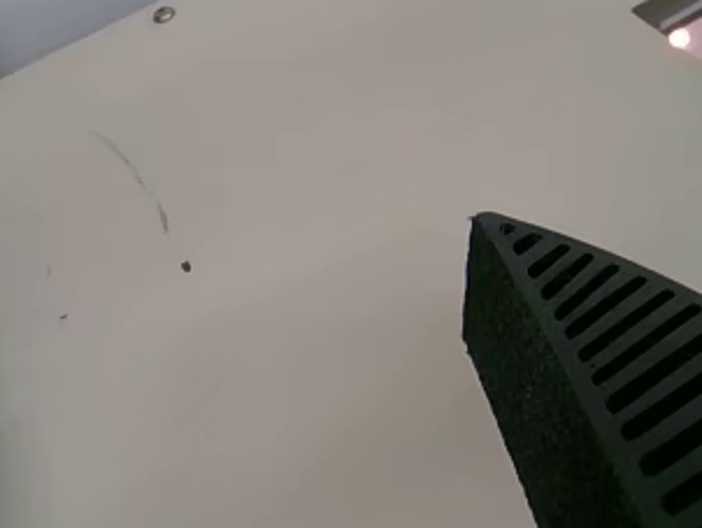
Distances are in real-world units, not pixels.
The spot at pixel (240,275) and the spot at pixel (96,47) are 22.4 centimeters apart.
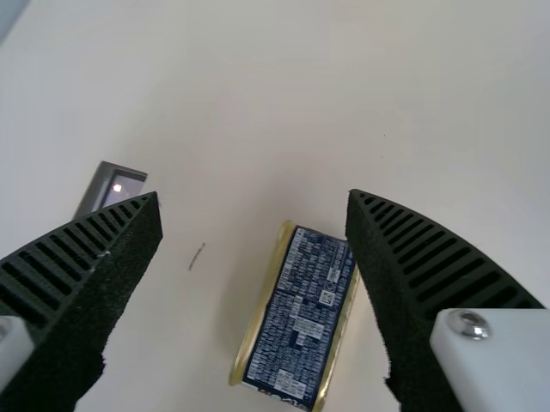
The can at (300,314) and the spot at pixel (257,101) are 18.7 centimeters apart.
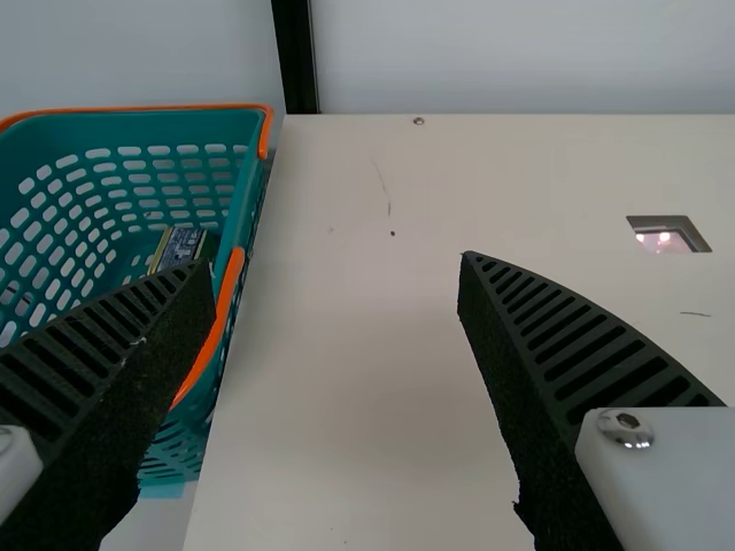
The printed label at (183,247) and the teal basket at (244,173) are 19.9 centimeters apart.
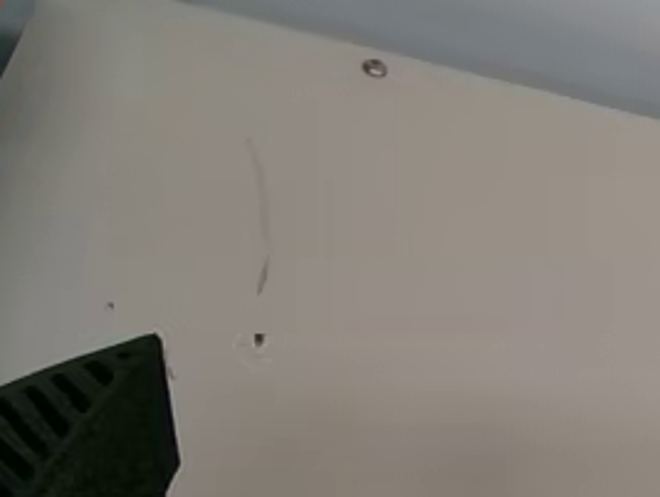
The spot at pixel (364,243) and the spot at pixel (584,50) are 24.0 centimeters apart.
